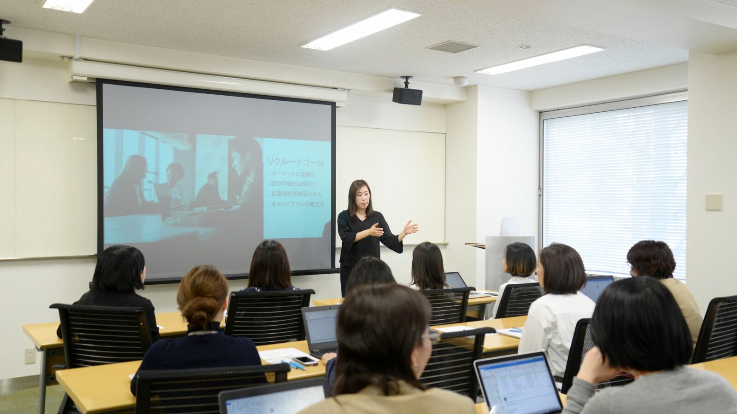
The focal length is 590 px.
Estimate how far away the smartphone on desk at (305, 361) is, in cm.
283.4
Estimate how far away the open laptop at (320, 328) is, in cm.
279.9
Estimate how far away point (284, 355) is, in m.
2.93
